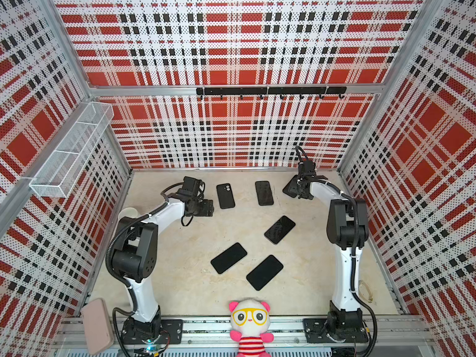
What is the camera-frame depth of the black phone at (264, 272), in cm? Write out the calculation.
Opposite edges: (251, 285), (277, 259)
True span: about 14.2 cm
Span in pixels = sqrt((277 - 251)^2 + (285 - 259)^2) = 37 px
Focal length: about 230 px
Depth = focal length * true span / span in pixels = 230 * 14.2 / 37 = 88.3 cm
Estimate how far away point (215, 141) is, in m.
1.152
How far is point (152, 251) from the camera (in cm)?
52.2
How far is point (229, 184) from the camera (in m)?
1.158
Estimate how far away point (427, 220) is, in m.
0.748
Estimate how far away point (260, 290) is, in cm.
83.3
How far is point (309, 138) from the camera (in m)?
1.144
